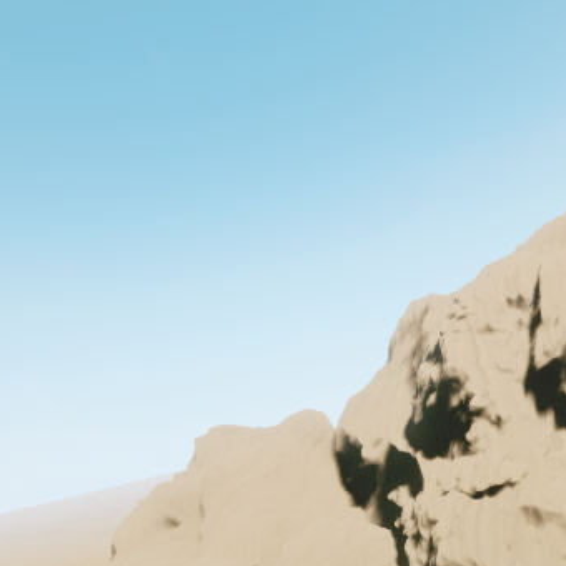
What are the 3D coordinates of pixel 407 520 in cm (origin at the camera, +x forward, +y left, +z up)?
(5840, -1366, -2636)

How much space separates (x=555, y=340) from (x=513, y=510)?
1614cm

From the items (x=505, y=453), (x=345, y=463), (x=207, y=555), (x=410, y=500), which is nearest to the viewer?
(x=505, y=453)

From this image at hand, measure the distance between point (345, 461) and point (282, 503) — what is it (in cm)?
1174

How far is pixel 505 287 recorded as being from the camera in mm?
53124

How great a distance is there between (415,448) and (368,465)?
44.7ft

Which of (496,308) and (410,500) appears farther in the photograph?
(410,500)

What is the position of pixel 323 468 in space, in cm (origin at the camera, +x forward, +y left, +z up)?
(7838, -603, -2774)

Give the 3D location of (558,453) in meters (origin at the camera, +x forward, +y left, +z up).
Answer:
(54.47, -28.15, -17.63)

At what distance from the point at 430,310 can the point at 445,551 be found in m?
29.7

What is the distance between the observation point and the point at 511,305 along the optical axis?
5373 centimetres

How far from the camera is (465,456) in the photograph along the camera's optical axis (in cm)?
5397

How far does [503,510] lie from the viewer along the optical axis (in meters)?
47.8

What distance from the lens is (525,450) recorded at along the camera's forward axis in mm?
51682

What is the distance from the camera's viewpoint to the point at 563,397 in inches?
2142

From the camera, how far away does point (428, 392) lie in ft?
189

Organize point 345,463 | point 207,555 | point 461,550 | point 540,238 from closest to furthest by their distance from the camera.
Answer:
point 461,550 → point 207,555 → point 540,238 → point 345,463

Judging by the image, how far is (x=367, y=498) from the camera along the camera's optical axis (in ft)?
243

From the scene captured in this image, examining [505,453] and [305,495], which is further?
[305,495]

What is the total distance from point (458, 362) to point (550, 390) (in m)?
10.1

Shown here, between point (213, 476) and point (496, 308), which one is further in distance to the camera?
point (213, 476)

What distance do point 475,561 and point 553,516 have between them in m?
7.90

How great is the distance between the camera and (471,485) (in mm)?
51085
